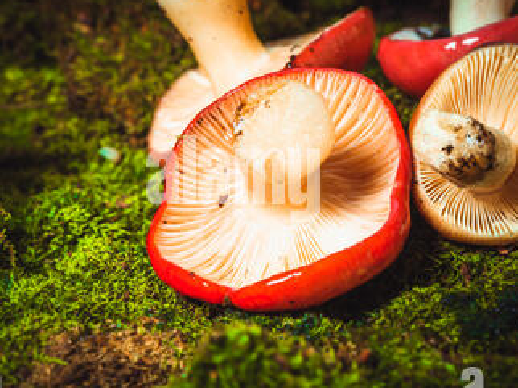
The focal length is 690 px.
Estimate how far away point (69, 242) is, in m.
0.210
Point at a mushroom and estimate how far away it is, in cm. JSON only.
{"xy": [283, 194], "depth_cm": 18.8}
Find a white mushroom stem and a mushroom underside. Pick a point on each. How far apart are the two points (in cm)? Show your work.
White mushroom stem: at (283, 140), depth ~ 17.6 cm
Mushroom underside: at (264, 222), depth ~ 19.5 cm
Gap in the image plane ~ 2.2 cm
Depth gap = 19.5 - 17.6 = 1.9 cm
Straight-line distance = sqrt(gap in the image plane**2 + depth gap**2) = sqrt(2.2**2 + 1.9**2) = 2.9 cm
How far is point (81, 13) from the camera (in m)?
0.265
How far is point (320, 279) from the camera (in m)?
0.165
